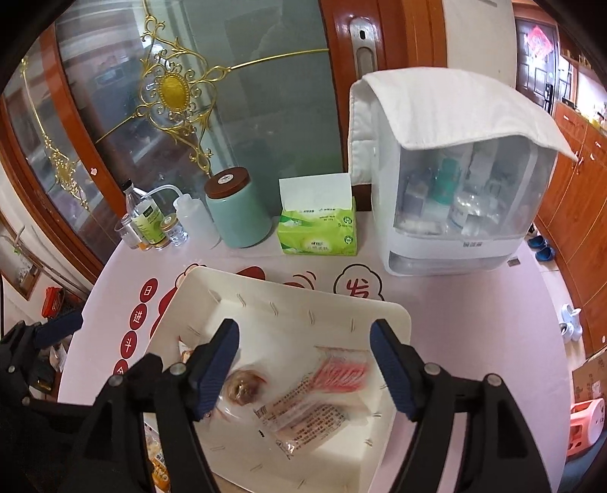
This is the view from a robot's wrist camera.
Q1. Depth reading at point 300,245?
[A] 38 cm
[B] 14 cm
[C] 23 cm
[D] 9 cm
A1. [A]

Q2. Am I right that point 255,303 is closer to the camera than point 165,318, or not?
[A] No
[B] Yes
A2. [A]

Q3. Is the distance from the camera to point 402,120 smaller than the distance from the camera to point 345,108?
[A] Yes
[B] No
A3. [A]

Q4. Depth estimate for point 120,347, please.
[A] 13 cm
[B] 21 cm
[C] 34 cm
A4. [C]

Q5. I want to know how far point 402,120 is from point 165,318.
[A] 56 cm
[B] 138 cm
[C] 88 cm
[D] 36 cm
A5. [D]

